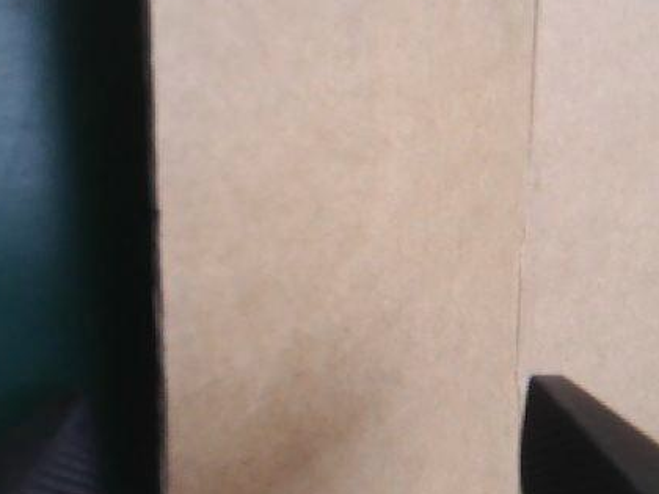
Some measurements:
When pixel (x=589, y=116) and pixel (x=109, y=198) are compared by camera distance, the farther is pixel (x=589, y=116).
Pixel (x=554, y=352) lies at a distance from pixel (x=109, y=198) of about 12 centimetres.
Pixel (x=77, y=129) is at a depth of 12 centimetres.
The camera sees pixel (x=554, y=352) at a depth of 19 centimetres.
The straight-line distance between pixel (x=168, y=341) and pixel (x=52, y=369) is 2 centimetres.
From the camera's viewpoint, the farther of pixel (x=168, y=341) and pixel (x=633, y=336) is pixel (x=633, y=336).
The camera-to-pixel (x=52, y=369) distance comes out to 12 centimetres.
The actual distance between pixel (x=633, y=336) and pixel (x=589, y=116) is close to 6 centimetres.
